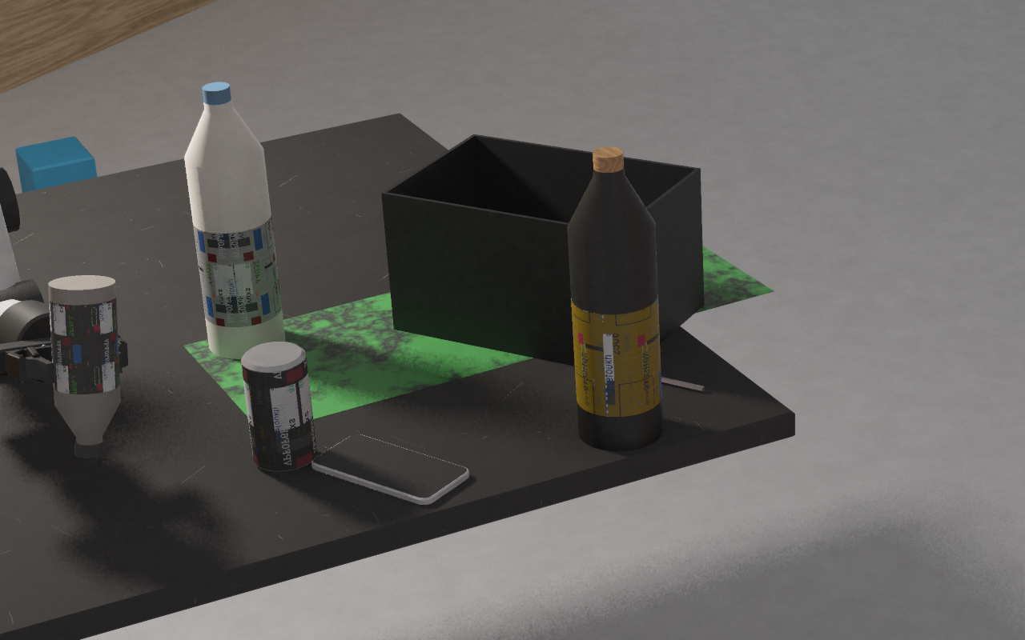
What's the range from the camera to the bottle at <233, 230>?
a) 1.54 metres
b) 2.52 metres
b
Checking: how far is the point at <685, 151> from my camera right now?
a) 1.63 metres
b) 5.59 metres
c) 3.02 metres
d) 0.88 metres
b
So how far away from us is the can at <279, 406> in this picture?
a) 4.01 metres
b) 2.30 metres
b
Let me know whether the phone at <391, 469> is farther from the camera than 4 metres.
a) Yes
b) No
b
